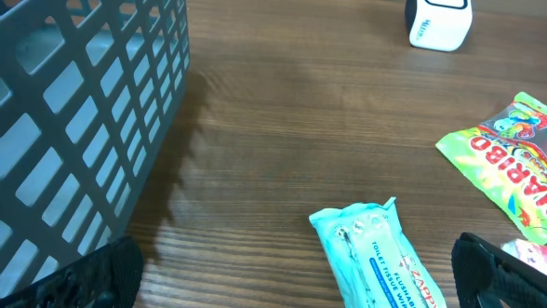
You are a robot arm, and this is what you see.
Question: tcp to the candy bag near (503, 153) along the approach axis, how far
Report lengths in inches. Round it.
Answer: around 9 inches

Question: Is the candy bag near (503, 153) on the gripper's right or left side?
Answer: right

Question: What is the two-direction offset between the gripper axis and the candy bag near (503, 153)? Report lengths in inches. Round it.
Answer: 9 inches right, 3 inches down

